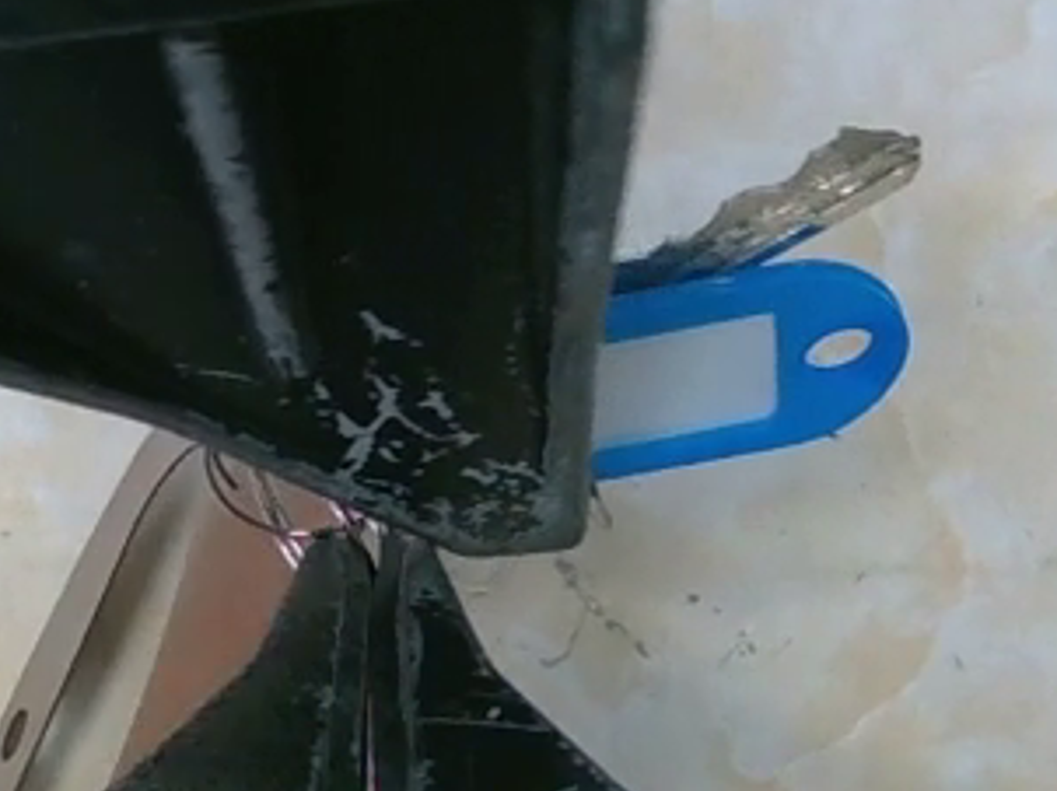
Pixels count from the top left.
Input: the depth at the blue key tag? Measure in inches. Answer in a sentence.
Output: It's roughly 5.2 inches from the lens.
